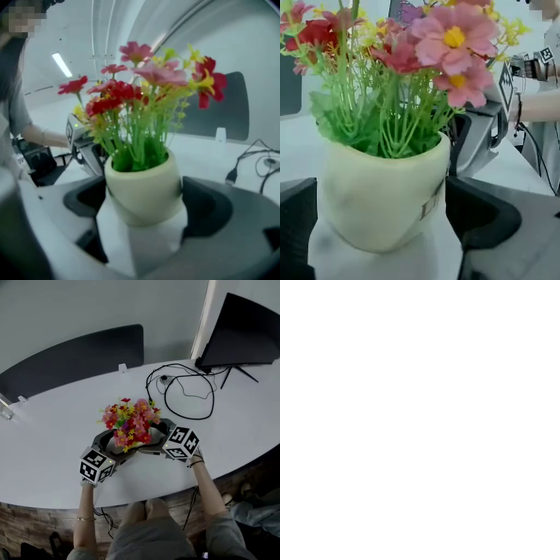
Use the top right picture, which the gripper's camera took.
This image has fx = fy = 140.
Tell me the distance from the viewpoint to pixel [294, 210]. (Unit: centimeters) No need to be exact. 5 centimeters.
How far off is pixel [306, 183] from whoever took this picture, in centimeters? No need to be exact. 6 centimeters.
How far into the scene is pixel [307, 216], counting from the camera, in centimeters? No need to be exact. 6 centimeters.
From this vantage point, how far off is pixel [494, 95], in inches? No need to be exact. 6 inches.
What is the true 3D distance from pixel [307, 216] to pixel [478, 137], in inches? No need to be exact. 5 inches.
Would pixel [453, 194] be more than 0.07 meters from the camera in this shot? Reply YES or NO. YES.
